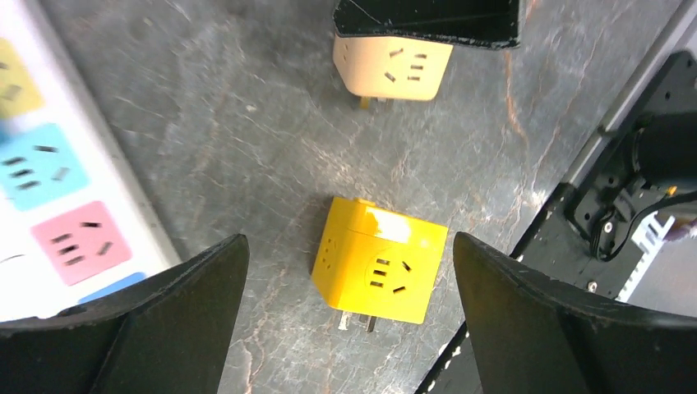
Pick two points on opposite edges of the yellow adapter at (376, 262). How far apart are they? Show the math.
Actual size ≈ 5.7 cm
Edge pixels: (363, 313), (391, 212)
Apparent size = √((391 − 363)² + (313 − 212)²) = 105 px
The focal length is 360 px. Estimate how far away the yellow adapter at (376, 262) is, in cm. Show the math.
Distance from the camera = focal length × actual size / apparent size = 360 × 5.7 / 105 = 19.5 cm
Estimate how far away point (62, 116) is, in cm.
17.2
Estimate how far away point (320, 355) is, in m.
0.25
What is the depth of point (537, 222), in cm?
29.9
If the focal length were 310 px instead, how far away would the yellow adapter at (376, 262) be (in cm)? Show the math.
Distance from the camera = focal length × actual size / apparent size = 310 × 5.7 / 105 = 16.8 cm
